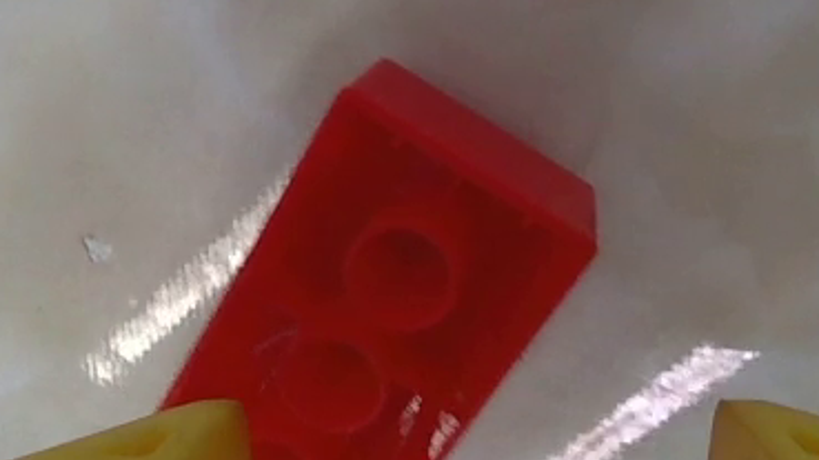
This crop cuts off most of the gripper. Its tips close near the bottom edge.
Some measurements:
> How much up-down offset separates the red brick from the TCP's approach line in the tool frame? Measure in m. Format: JSON Use signs: + is down.
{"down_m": -0.008}
> What's the approach-axis offset to the red brick from the fingertips? Measure in m. Format: JSON
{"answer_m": 0.009}
> By how much, and which way, is the red brick off to the side of the gripper? Measure in m. Format: JSON Use signs: + is left.
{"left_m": 0.009}
